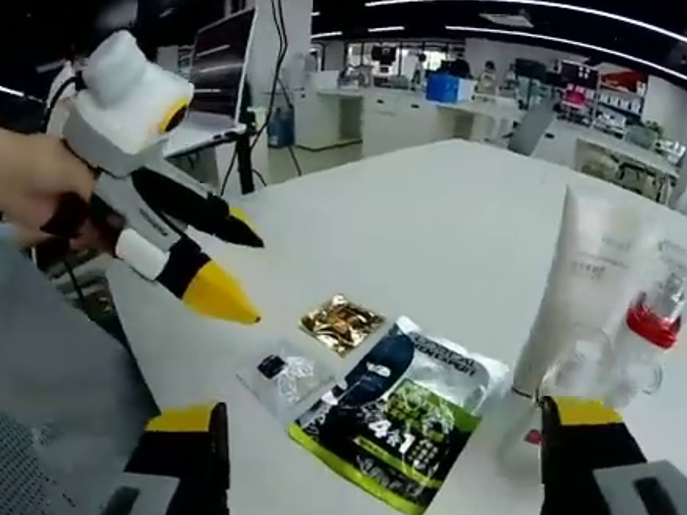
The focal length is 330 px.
**Tell me the distance from the viewpoint to the table at (404, 219). In centimeters, please. Number only.**
52

**In this image, which is closer: the spot at (445, 96) or the gold sachet at (341, 323)?**
gold sachet at (341, 323)

**How far is the spot at (418, 177) from me, looking through this camera in centimeters? Number only.**
71

**Depth to the spot at (291, 91), please. In centimeters, please. Number only.**
351

**Could you estimate how far the spot at (529, 249) is from the camera in centimeters? Number only.**
43

**How much farther off is the spot at (440, 91) than the spot at (363, 266) in centimeters? Number only.**
206

**camera to the spot at (177, 182) distance pls
In centimeters, please. Number only.**
23

**For the log: distance between the table at (404, 219) and the spot at (177, 182) in centimeters? Number only.**
37

